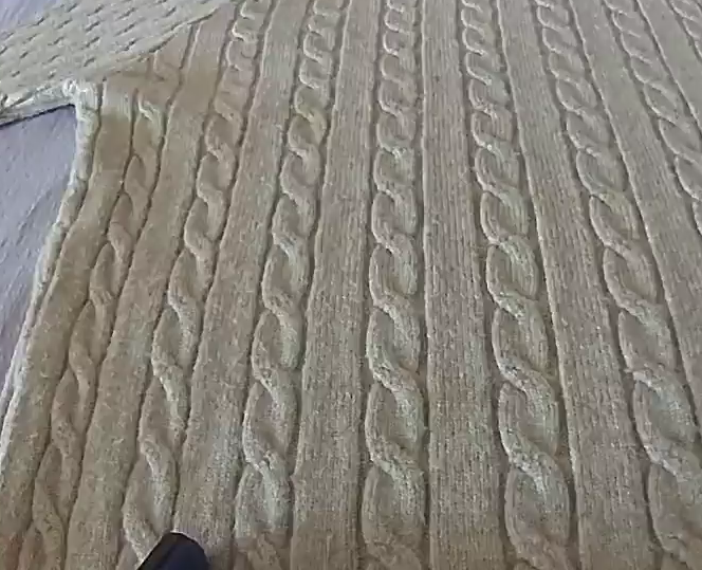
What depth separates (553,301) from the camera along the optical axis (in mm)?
134

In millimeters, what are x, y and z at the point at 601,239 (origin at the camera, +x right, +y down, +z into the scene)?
(58, -11, 145)

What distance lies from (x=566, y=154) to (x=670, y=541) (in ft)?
0.345

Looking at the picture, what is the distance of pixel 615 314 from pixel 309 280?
0.069 m

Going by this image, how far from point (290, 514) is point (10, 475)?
6.4 cm

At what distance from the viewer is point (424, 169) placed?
169 mm

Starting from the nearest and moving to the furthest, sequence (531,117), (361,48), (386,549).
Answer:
(386,549) → (531,117) → (361,48)

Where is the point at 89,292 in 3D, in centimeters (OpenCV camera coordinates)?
(-6.6, 0.1, 15.5)

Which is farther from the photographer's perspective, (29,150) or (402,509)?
(29,150)

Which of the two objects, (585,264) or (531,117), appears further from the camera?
(531,117)

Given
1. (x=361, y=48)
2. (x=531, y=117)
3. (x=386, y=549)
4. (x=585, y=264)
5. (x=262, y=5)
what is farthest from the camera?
(x=262, y=5)

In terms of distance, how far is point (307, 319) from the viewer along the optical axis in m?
0.142

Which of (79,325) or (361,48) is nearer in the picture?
(79,325)

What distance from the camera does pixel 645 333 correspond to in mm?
125

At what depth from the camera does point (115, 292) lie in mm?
155

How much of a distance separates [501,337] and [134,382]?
0.080 meters

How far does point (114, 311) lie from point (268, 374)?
1.83 inches

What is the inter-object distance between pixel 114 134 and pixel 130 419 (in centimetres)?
10.4

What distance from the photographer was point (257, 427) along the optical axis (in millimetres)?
127

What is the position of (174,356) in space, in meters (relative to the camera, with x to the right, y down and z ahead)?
(-0.040, 0.015, 0.142)

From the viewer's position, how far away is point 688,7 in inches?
8.56

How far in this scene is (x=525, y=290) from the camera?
0.138 metres

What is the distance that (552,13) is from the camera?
0.717 ft
